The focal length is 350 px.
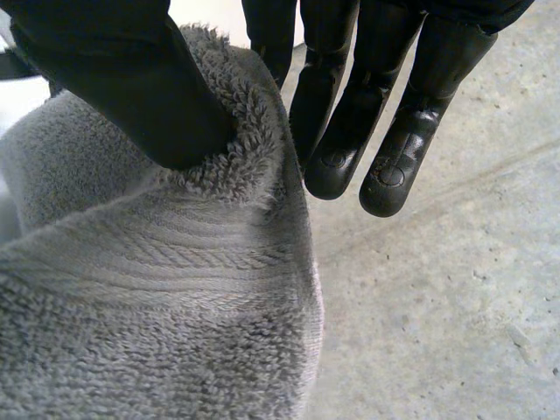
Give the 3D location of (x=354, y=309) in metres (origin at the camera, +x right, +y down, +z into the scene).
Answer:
(0.164, 0.215, 0.725)

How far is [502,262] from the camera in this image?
0.671 meters

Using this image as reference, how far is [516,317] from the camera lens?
25.06 inches

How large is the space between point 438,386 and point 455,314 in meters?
0.137

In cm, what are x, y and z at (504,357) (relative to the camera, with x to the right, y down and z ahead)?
(41.5, 27.5, 62.3)

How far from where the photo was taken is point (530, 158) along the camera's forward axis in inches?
28.16

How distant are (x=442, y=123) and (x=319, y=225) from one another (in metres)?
0.370

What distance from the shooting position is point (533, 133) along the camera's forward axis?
28.72 inches

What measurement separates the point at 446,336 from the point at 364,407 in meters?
0.210

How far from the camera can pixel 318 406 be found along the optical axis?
2.254 ft

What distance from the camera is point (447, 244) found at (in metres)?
0.711

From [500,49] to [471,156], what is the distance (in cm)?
28.9

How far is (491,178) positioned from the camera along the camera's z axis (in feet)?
2.385

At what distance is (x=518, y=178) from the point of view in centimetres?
71.0

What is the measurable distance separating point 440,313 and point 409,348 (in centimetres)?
9.2

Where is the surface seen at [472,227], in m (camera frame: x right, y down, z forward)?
(0.403, 0.041, 0.708)

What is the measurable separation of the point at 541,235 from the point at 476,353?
26.3 centimetres

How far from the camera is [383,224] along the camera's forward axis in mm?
763
